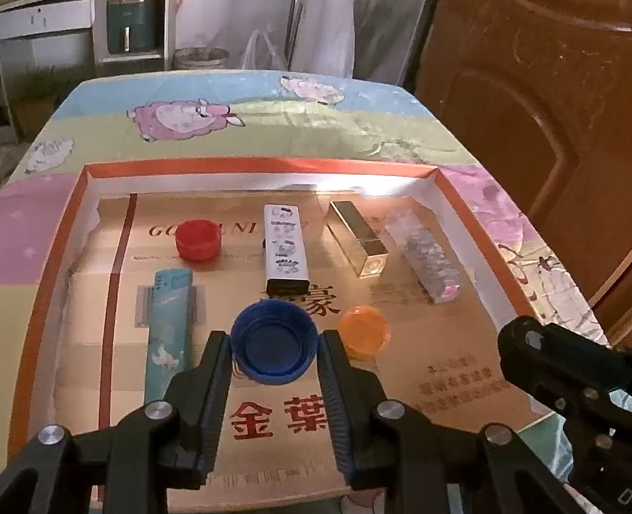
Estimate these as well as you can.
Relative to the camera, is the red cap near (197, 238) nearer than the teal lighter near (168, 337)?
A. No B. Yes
A.
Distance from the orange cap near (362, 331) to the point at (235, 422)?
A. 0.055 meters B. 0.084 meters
B.
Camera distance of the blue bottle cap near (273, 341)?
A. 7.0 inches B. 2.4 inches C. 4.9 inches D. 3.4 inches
C.
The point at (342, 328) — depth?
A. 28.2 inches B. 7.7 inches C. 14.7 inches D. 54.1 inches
B.
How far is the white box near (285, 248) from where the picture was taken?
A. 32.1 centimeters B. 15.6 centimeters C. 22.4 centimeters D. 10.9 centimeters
C.
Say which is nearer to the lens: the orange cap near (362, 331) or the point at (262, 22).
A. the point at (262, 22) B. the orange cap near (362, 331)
B.
